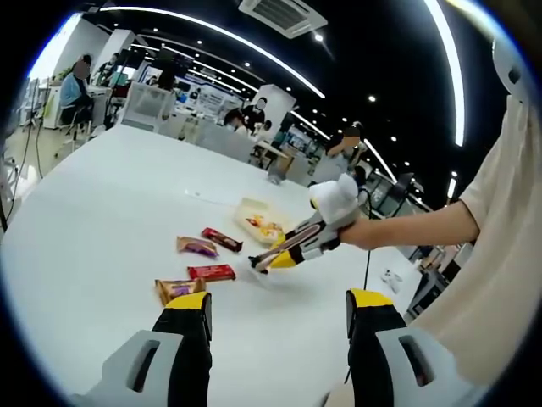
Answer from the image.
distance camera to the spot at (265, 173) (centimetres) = 119.2
